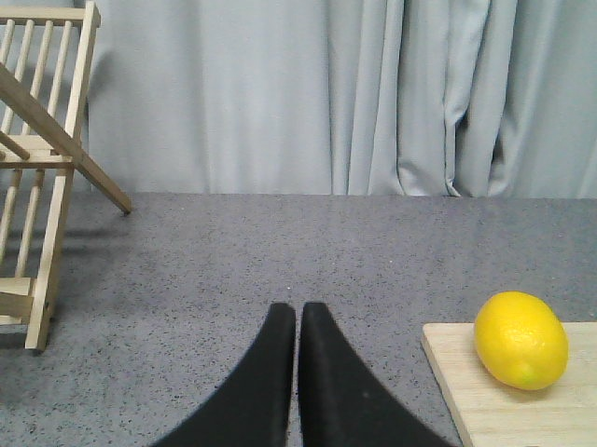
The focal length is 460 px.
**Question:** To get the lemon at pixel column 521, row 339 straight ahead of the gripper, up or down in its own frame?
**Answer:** Down

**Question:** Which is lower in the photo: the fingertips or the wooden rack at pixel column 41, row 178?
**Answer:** The fingertips

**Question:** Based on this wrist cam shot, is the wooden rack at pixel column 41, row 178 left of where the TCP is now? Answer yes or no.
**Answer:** Yes

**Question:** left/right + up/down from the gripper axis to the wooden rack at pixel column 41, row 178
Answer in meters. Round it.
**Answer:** Left by 0.26 meters and down by 0.07 meters

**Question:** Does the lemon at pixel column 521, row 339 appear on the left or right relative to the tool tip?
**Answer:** Right

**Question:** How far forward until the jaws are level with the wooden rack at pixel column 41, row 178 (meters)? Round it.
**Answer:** ~0.36 meters

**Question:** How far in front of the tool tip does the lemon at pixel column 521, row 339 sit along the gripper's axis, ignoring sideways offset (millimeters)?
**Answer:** ~188 millimeters

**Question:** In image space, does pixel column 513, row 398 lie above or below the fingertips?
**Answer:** Below

